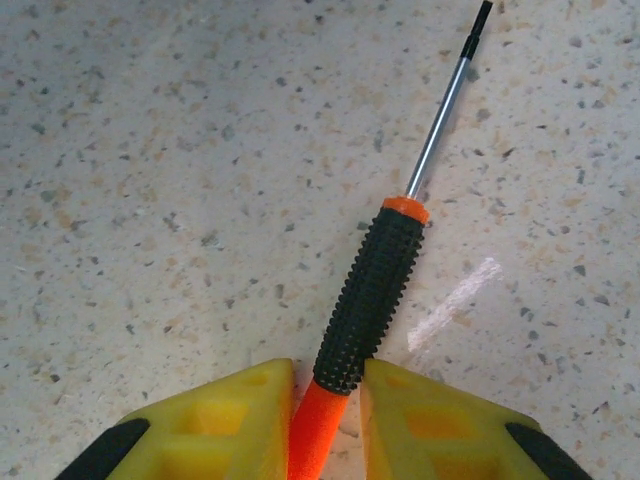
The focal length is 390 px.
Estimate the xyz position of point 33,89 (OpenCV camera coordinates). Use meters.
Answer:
(-0.067, -0.035, 0.091)

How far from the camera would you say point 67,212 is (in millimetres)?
93

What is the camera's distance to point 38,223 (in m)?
0.092

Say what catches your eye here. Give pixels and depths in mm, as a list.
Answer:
- screwdriver [376,290]: 88 mm
- speckled table [150,200]: 93 mm

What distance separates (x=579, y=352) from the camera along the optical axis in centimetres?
10.0

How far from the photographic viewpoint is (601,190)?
3.87 inches

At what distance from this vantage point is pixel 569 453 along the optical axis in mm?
102

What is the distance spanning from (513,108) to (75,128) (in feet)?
0.350

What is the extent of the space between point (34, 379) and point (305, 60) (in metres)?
0.102

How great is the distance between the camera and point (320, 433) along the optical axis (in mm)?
90

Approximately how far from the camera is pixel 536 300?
99 millimetres

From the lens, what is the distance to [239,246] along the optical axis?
9.5cm

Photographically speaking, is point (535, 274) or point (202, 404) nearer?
point (202, 404)

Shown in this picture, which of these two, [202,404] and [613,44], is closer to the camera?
[202,404]

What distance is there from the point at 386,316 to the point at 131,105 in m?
0.078

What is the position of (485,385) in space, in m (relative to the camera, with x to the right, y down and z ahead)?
(0.043, 0.038, 0.100)
